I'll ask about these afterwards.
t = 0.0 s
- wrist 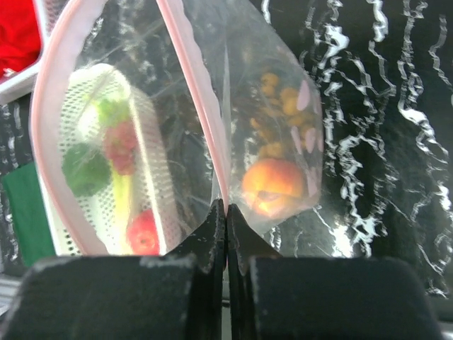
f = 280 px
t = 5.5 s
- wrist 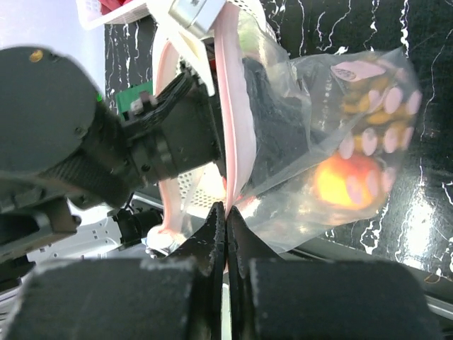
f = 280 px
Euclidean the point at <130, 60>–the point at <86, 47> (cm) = 18.9
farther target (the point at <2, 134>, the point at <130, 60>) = point at <130, 60>
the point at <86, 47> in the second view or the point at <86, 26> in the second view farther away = point at <86, 47> in the second view
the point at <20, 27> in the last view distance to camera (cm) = 65.5
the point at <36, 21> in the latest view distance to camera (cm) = 67.7
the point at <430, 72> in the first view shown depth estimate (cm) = 33.2
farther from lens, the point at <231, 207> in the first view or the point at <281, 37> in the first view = point at <281, 37> in the first view
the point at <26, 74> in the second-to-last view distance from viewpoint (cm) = 46.1
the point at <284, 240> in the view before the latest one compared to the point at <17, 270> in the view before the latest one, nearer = point at <284, 240> in the view before the latest one
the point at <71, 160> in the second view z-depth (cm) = 12.2
